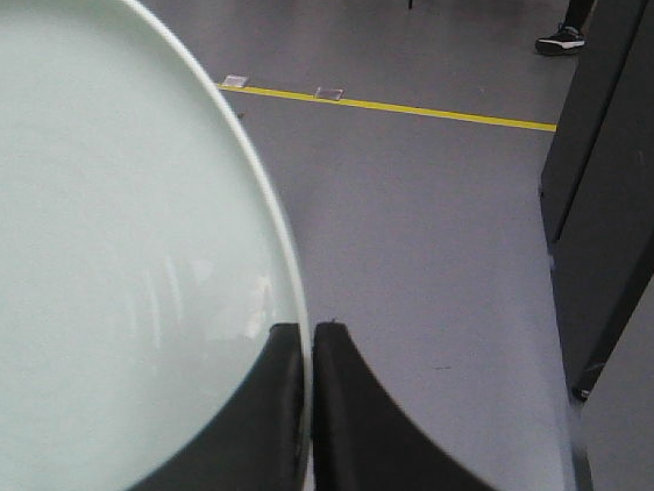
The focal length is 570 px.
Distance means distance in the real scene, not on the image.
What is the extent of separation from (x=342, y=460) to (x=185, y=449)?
0.76 inches

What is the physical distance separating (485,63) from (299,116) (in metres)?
1.064

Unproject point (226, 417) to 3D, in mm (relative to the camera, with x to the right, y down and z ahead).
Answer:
(-14, 24, 80)

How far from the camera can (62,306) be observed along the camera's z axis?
15.2 cm

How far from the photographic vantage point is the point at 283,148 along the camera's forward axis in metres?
2.169

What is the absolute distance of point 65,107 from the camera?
0.142 m

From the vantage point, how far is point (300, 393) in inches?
3.78

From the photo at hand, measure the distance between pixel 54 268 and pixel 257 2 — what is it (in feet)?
11.810

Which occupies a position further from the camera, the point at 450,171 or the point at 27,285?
the point at 450,171

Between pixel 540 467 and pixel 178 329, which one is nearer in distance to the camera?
pixel 178 329

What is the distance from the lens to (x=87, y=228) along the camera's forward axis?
14.7 cm

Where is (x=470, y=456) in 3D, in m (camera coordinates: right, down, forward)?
(0.300, 0.443, 1.244)

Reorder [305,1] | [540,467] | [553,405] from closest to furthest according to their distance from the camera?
[540,467]
[553,405]
[305,1]

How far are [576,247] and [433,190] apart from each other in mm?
673

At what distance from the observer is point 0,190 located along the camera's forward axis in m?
0.150

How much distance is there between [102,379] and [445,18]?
347.5cm

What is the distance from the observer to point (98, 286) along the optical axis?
14.9 cm

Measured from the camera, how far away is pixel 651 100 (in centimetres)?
105.8

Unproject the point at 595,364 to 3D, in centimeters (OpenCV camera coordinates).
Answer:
(54.0, 24.0, 119.9)

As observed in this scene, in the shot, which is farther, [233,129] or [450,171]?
[450,171]

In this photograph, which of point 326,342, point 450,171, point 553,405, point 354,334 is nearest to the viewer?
point 326,342

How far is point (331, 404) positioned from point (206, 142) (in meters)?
0.074

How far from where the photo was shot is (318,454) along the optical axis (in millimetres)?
102
